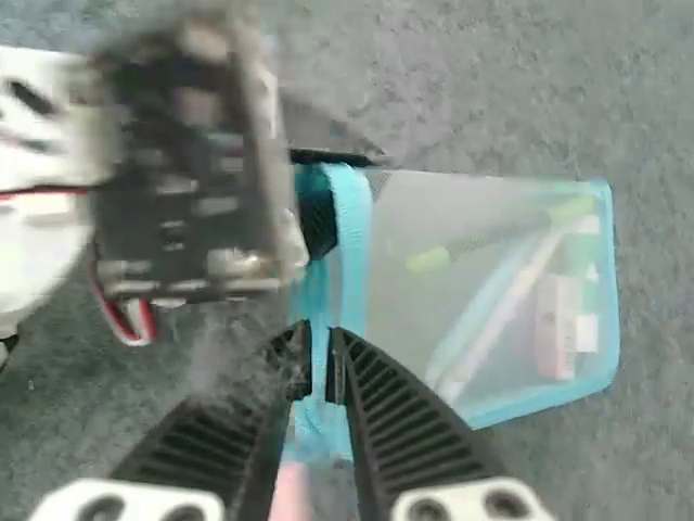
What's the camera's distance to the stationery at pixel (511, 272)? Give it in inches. 10.9 in
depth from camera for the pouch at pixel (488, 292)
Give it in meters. 0.272 m
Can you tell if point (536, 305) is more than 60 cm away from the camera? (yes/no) no
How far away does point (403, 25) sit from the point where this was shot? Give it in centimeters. 30.6 cm
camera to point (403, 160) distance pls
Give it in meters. 0.291 m
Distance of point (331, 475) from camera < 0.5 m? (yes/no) yes
